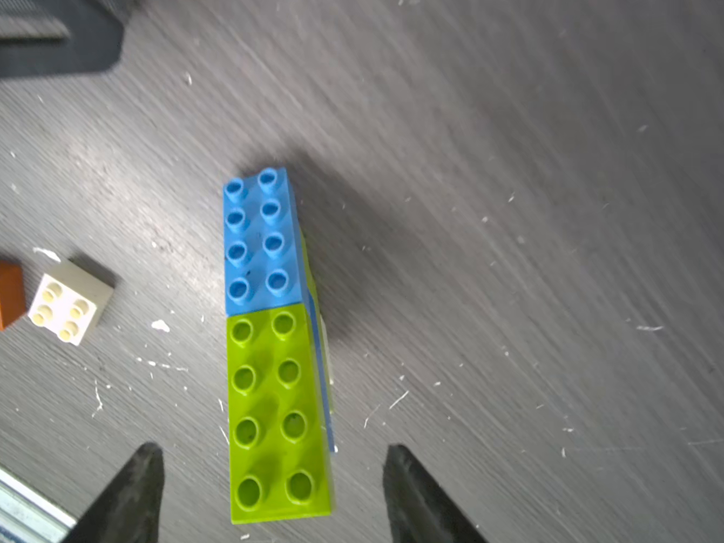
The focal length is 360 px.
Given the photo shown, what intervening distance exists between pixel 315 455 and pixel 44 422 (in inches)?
9.62

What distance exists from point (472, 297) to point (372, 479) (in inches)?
5.51

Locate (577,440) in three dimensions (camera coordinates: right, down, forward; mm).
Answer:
(128, 96, 259)

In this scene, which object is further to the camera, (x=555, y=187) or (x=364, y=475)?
(x=364, y=475)

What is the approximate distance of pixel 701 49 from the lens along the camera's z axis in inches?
6.96

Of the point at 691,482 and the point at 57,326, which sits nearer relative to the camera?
the point at 57,326

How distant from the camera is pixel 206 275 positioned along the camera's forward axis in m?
0.193

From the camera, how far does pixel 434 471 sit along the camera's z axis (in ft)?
0.862

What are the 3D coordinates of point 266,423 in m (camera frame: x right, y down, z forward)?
(-0.031, 0.045, 0.114)

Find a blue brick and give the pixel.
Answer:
[262,238]

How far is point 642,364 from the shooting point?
239mm

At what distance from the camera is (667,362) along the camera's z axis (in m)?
0.240

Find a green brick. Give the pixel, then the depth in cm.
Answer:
(276, 416), 11.6 cm

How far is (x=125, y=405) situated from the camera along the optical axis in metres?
0.223

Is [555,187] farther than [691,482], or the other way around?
[691,482]

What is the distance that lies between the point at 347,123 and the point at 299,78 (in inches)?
1.15

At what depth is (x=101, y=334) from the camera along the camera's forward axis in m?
0.201

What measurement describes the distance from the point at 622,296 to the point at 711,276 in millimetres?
40

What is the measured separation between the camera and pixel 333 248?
194 mm
